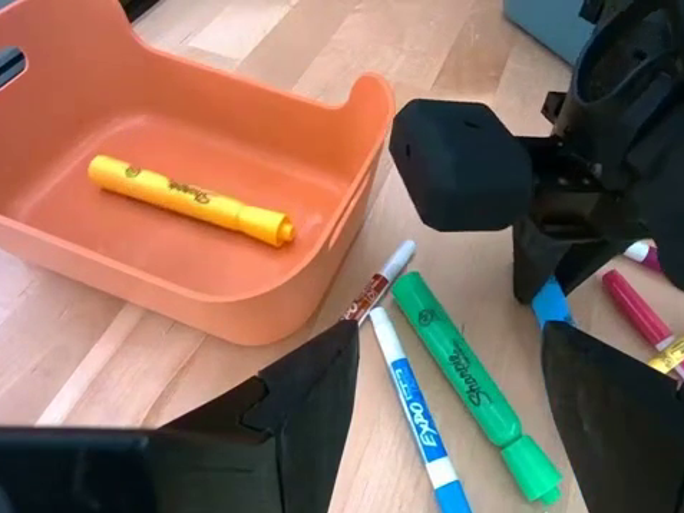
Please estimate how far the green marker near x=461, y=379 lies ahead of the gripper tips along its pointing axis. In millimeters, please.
The remaining forward travel before the fingers are even with the green marker near x=461, y=379 is 91 mm.
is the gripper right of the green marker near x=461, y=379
No
